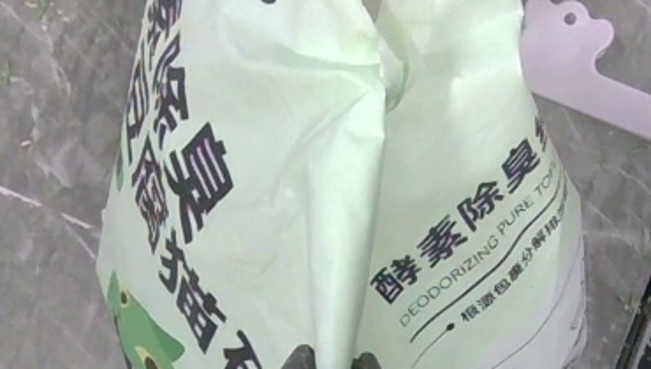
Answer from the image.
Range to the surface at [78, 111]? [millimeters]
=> 396
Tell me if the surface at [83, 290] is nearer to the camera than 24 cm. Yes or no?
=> No
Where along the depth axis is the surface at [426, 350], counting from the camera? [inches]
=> 7.6
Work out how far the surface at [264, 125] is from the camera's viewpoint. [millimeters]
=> 167
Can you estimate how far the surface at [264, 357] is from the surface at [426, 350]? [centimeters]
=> 4.5
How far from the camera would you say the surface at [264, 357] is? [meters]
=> 0.174
